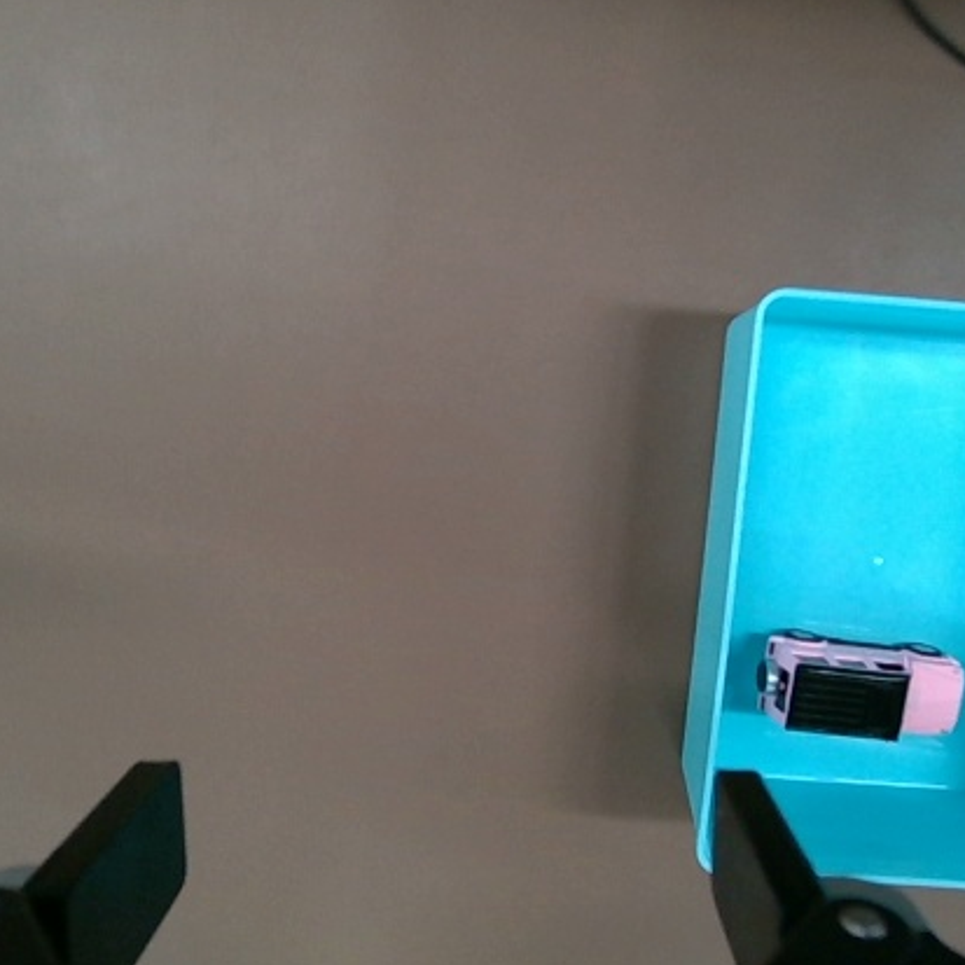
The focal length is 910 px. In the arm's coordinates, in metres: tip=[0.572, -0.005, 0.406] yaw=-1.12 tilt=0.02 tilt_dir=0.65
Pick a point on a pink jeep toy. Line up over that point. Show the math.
Pink jeep toy: pixel (879, 690)
Spot straight below the gripper: (493, 491)
Error right in the image ≈ 0.224 m
Error up in the image ≈ -0.114 m
Image right, in the arm's axes = (cos(yaw), sin(yaw)) = (cos(-1.12), sin(-1.12)) = (0.436, -0.900)
Image up, in the arm's axes = (-sin(yaw), cos(yaw)) = (0.900, 0.436)
Move = error right * image right + error up * image up = 0.224 * (0.436, -0.900) + (-0.114) * (0.900, 0.436) = (-0.005, -0.251) m
Goal = tip + move = (0.572, -0.005) + (-0.005, -0.251) = (0.567, -0.256) m
Length of the move = sqrt((-0.005)^2 + (-0.251)^2) = 0.251 m
Lined up before the move (within 0.02 m)? 0.251 >= 0.02, so no
